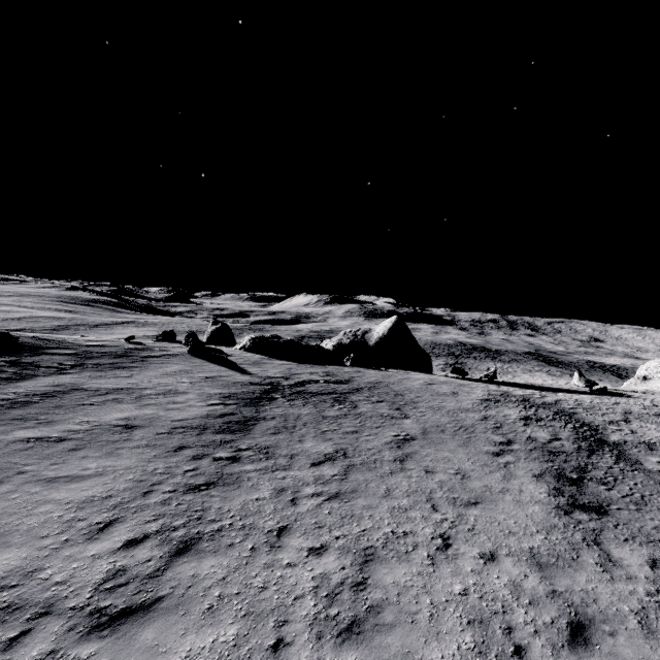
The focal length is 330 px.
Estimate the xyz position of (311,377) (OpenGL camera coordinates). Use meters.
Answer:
(-1.32, -3.50, -24.08)

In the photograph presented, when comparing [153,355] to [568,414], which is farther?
[153,355]

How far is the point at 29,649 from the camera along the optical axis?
5098 millimetres

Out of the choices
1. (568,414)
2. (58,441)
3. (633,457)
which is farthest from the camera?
(568,414)

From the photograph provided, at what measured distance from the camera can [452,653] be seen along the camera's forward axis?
555 cm

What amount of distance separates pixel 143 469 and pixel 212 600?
571 cm

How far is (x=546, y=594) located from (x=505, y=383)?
3034cm

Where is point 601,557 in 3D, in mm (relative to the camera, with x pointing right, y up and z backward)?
(6729, -5631, -8172)

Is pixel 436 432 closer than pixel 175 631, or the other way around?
pixel 175 631

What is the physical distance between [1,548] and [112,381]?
12.9 meters

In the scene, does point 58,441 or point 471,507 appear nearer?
point 471,507

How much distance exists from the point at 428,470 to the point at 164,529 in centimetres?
857

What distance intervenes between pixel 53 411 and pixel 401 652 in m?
15.8

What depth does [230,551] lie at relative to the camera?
7.41 metres

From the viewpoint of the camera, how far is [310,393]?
66.6 feet

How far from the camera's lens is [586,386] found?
3488cm

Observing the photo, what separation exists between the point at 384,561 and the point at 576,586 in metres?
4.19

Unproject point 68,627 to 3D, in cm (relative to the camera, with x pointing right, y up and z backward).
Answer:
(-433, -493, -547)

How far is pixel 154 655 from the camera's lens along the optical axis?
515cm

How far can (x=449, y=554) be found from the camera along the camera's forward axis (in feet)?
25.8

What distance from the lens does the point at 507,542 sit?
843 centimetres

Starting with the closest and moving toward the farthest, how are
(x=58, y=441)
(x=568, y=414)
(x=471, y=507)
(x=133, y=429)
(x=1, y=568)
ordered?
(x=1, y=568), (x=471, y=507), (x=58, y=441), (x=133, y=429), (x=568, y=414)

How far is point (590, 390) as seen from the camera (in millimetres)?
30953
